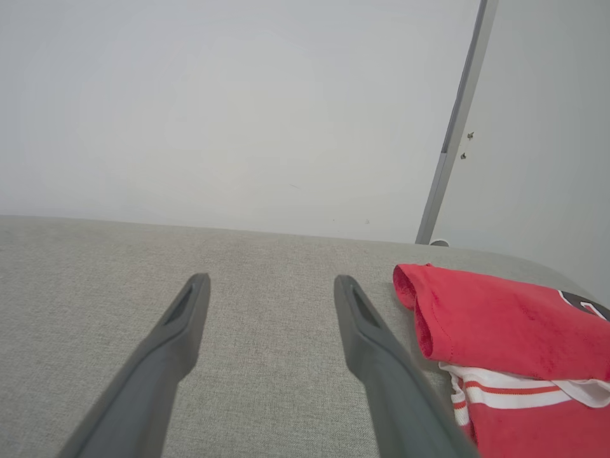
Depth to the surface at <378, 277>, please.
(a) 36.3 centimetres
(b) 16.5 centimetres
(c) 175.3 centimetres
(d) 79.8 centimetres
a
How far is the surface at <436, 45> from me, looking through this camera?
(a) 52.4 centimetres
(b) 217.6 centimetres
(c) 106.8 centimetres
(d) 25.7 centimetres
a
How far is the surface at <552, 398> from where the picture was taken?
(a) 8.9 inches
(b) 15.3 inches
a
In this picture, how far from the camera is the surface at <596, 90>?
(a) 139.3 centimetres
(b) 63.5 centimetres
b
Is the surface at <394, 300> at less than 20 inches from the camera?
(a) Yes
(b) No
a
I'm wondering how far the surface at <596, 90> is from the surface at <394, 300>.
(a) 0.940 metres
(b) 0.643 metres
b
